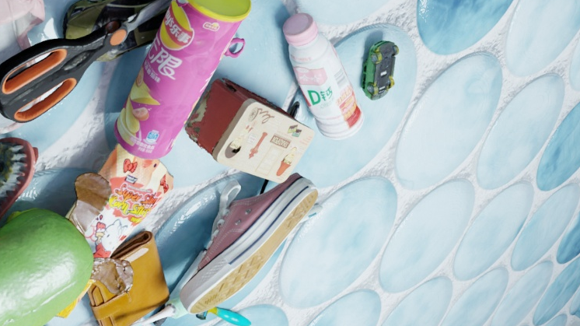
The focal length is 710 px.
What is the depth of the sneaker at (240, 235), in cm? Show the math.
Edge pixels: (300, 175), (184, 311)
Actual size across the line of sight ≈ 24.2 cm
Size in pixels = √((300 - 184)² + (311 - 175)²) = 179 px
Distance from the camera = focal length · actual size / size in pixels = 710 · 24.2 / 179 = 96.0 cm
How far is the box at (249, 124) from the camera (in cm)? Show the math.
Edge pixels: (197, 104), (296, 165)
Actual size across the line of sight ≈ 14.5 cm
Size in pixels = √((296 - 197)² + (165 - 104)²) = 116 px
Distance from the camera = focal length · actual size / size in pixels = 710 · 14.5 / 116 = 88.8 cm
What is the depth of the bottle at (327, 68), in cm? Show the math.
Edge pixels: (294, 14), (348, 137)
Actual size across the line of sight ≈ 17.4 cm
Size in pixels = √((348 - 294)² + (137 - 14)²) = 134 px
Distance from the camera = focal length · actual size / size in pixels = 710 · 17.4 / 134 = 92.2 cm
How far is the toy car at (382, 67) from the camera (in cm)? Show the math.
Edge pixels: (382, 40), (375, 99)
Actual size across the line of sight ≈ 8.5 cm
Size in pixels = √((382 - 375)² + (99 - 40)²) = 59 px
Distance from the camera = focal length · actual size / size in pixels = 710 · 8.5 / 59 = 102.3 cm
